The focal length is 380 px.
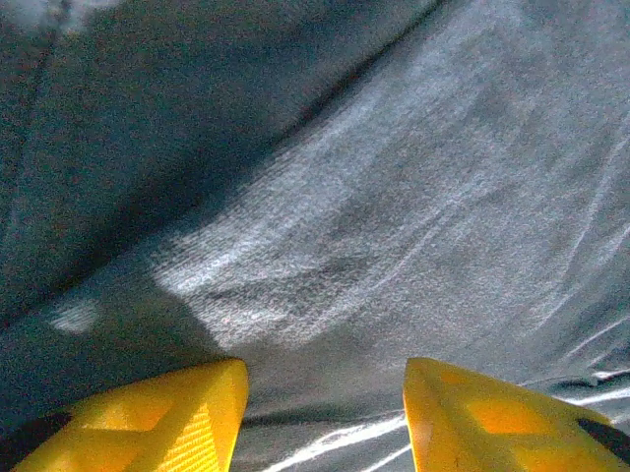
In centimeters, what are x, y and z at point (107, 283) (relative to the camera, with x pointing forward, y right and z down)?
(6.6, -3.6, 0.8)

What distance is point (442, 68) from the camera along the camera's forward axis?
7.5cm

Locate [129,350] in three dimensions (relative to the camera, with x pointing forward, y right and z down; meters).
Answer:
(0.075, -0.037, 0.023)

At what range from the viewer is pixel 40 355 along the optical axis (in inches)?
2.69

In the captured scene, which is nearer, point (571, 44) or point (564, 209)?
point (571, 44)

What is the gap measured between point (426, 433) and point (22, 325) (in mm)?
76

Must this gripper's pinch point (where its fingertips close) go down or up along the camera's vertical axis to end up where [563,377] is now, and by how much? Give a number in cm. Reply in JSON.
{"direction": "down", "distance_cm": 2.6}

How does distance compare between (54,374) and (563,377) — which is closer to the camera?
(54,374)

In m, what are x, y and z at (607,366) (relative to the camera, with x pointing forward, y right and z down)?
(0.170, 0.131, 0.059)

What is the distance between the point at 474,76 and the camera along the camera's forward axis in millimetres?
79

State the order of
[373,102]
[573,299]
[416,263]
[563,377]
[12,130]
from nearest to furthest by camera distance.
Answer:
[12,130]
[373,102]
[416,263]
[573,299]
[563,377]

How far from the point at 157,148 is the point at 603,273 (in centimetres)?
15.8

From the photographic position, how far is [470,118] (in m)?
0.084

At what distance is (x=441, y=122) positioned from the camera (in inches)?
3.20

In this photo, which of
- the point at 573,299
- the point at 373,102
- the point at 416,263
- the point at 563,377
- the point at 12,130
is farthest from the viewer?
the point at 563,377

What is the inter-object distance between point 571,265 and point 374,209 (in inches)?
3.46

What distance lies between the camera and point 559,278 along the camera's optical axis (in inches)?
5.10

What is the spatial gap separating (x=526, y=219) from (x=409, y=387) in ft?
0.197

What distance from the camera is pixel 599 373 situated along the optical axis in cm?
17.1

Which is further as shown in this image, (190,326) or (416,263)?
(416,263)

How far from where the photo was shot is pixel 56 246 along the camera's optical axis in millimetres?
62

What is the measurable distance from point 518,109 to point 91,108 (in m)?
0.087

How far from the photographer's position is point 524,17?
0.077m

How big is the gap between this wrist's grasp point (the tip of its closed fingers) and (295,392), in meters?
0.016

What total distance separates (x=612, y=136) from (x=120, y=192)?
0.127m

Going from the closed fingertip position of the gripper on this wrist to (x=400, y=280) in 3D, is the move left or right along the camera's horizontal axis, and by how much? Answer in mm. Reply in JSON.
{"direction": "right", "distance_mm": 21}

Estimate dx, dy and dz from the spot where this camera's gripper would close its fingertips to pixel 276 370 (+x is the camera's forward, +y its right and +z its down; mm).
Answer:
(3, -11, 0)
